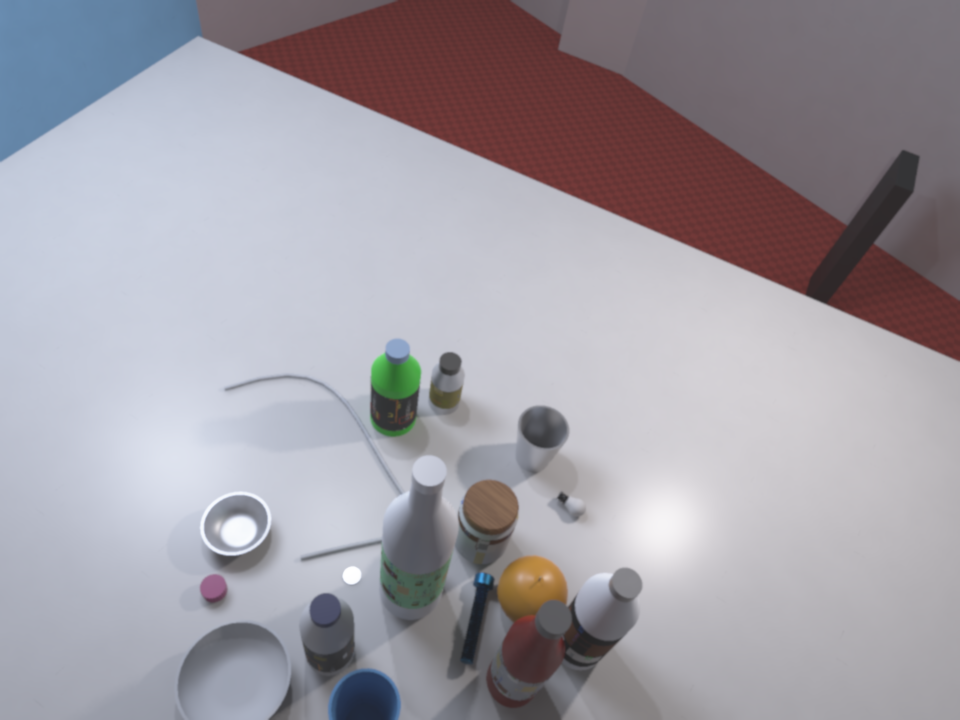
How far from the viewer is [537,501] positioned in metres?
0.967

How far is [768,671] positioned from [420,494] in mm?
525

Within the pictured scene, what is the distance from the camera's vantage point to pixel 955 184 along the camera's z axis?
251.1cm

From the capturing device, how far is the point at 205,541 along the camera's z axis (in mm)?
851

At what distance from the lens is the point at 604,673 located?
0.847 m

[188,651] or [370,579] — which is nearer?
[188,651]

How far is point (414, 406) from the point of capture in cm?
96.3

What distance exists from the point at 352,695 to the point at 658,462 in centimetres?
51.3

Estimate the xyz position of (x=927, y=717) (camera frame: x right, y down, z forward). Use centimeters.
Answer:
(53.2, 42.5, 86.6)

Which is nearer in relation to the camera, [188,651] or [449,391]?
[188,651]

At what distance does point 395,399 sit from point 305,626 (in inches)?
11.81

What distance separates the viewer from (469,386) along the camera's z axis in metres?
1.063

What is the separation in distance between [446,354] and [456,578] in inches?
11.27

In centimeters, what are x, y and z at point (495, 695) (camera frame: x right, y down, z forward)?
(1.7, 37.1, 80.3)

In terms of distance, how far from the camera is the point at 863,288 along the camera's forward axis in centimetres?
266.7

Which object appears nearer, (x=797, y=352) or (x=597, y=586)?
(x=597, y=586)

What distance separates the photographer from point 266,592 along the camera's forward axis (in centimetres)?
85.2
